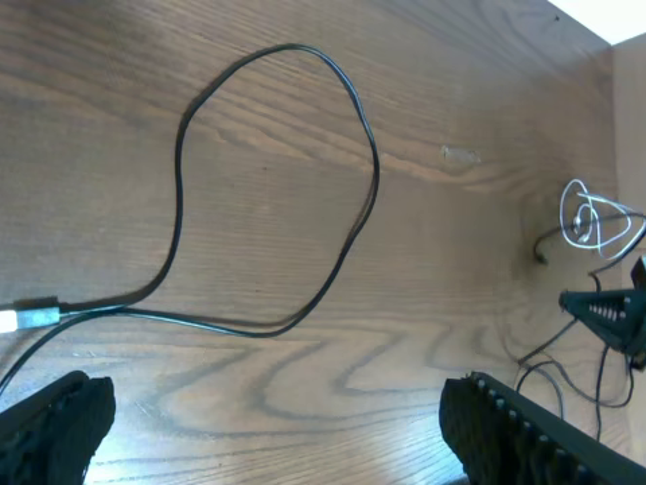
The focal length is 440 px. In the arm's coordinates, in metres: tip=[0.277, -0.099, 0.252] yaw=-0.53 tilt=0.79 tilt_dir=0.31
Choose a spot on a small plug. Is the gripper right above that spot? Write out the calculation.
Small plug: at (32, 314)
Where the gripper would land: (73, 319)
Gap right in the image ≈ -0.026 m
Gap up in the image ≈ 0.003 m
Image right, in the arm's axes = (cos(yaw), sin(yaw)) = (cos(-0.53), sin(-0.53)) = (0.863, -0.506)
Image up, in the arm's axes = (-sin(yaw), cos(yaw)) = (0.506, 0.863)
Move = gap right · image right + gap up · image up = -0.026 · (0.863, -0.506) + 0.003 · (0.506, 0.863) = (-0.021, 0.016) m
Target = tip + move = (0.277, -0.099) + (-0.021, 0.016) = (0.256, -0.083) m
Length of the move = √((-0.021)² + 0.016²) = 0.026 m
Lined up (within 0.02 m)? 0.026 ≥ 0.02, so no
